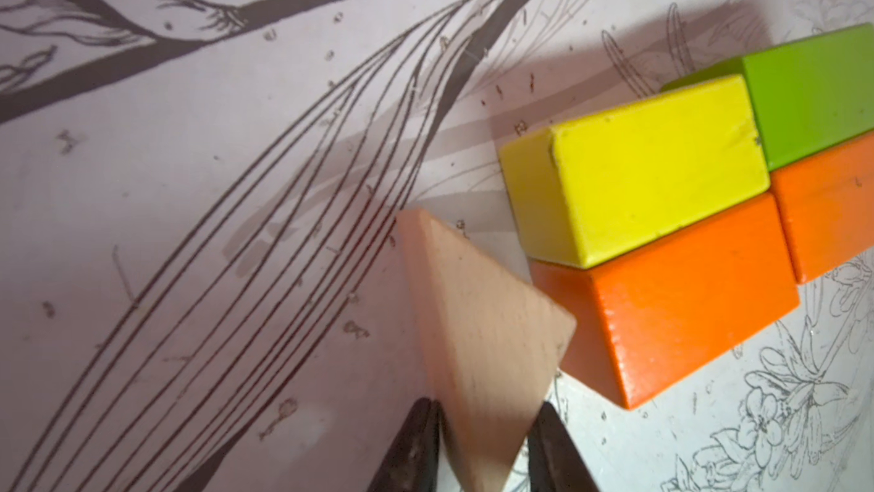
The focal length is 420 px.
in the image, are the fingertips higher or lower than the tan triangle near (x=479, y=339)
lower
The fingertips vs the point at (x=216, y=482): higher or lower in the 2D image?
higher
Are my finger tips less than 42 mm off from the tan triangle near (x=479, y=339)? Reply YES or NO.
YES
